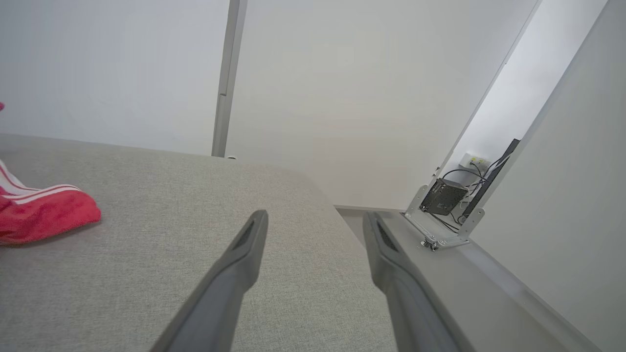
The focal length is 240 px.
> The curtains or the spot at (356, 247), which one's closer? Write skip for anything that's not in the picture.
skip
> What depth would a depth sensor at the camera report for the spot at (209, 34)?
Maybe 21.4 inches.
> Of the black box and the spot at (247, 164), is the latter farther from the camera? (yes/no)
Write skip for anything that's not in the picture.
No
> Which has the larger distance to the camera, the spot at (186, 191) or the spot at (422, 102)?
I think the spot at (422, 102).
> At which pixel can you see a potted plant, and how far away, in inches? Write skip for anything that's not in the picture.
skip
